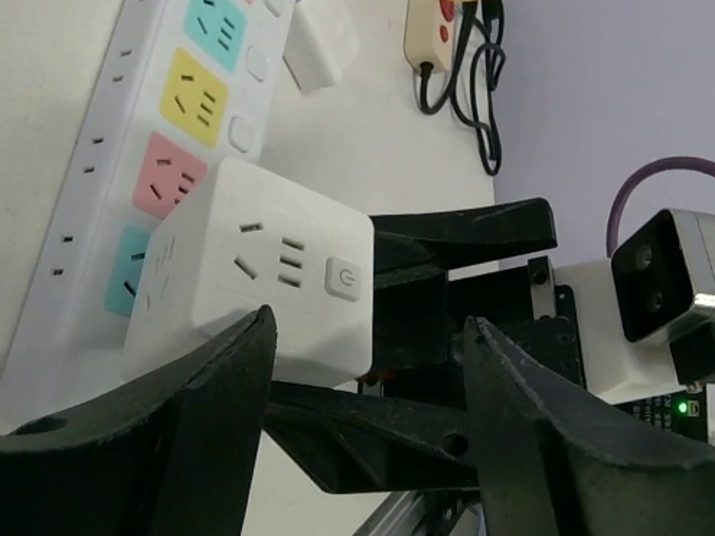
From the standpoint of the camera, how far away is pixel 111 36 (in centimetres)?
25.2

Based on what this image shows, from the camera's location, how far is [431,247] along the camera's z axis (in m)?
0.224

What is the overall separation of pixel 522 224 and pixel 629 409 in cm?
10.3

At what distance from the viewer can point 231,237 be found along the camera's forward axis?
0.160 meters

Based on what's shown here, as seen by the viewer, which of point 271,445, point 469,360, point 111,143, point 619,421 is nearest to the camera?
point 619,421

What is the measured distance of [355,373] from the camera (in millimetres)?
172

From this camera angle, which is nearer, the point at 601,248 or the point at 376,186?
the point at 376,186

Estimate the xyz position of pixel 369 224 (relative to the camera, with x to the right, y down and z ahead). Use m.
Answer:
(0.005, -0.015, 0.197)

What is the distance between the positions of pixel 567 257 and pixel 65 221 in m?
0.707

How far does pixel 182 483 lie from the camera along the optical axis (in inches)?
3.53

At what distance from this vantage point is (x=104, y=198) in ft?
0.719

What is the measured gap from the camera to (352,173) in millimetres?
433

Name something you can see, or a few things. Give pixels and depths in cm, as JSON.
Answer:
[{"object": "white power strip", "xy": [176, 68], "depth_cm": 24.7}, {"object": "cube", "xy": [255, 277], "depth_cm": 16.0}, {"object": "small white adapter", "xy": [320, 42], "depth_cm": 34.3}]

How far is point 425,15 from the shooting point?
0.514 metres

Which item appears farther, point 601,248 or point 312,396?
point 601,248

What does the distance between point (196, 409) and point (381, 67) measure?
431 mm

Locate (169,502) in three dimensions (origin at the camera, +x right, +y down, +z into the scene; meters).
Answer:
(-0.028, 0.034, 0.085)

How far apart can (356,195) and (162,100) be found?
0.215 m
